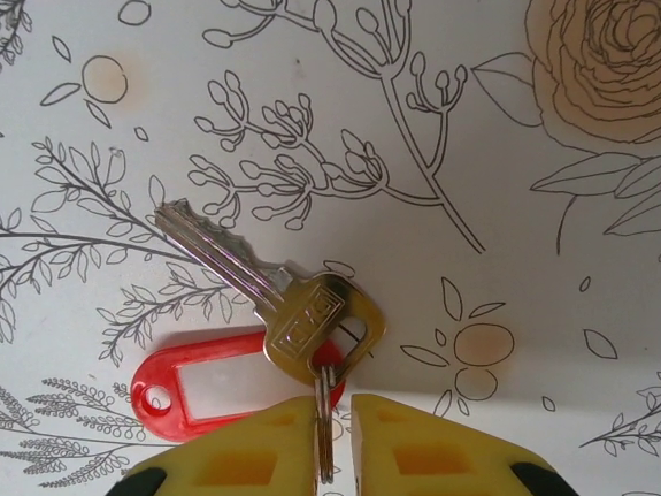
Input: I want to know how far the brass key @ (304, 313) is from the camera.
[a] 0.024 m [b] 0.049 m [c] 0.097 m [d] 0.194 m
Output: c
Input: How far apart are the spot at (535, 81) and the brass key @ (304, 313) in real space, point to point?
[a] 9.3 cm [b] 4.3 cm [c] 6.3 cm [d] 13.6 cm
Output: c
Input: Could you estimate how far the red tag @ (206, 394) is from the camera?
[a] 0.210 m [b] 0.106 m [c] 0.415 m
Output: b
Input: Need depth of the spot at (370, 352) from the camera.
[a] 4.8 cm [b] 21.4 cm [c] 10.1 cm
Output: c
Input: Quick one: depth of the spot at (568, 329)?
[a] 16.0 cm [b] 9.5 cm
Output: b
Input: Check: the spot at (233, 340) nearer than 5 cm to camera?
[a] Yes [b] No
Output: b
